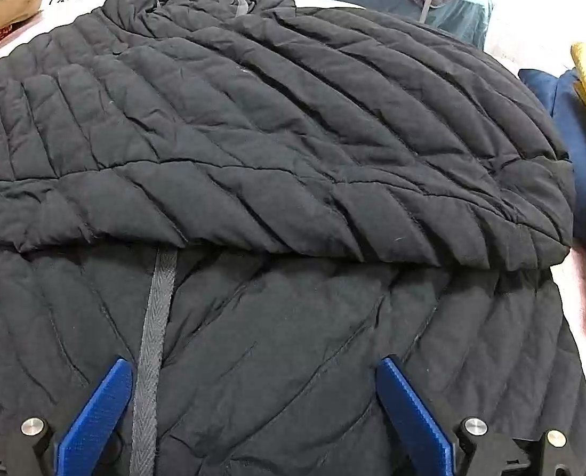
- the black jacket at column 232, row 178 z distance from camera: 5 inches
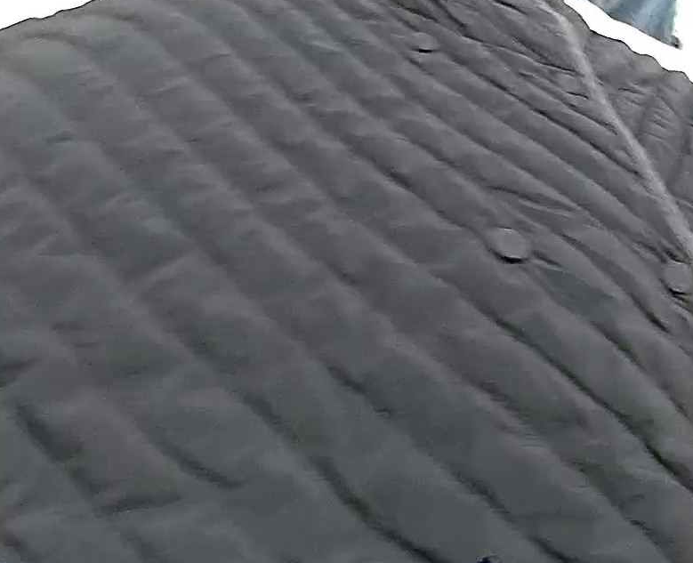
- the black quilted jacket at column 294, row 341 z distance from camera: 6 inches
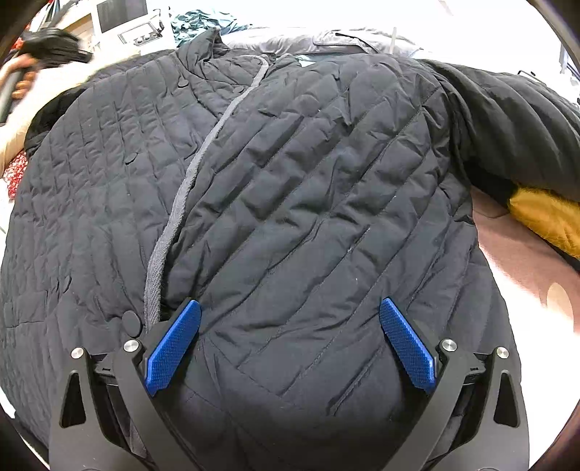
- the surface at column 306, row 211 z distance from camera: 4 inches
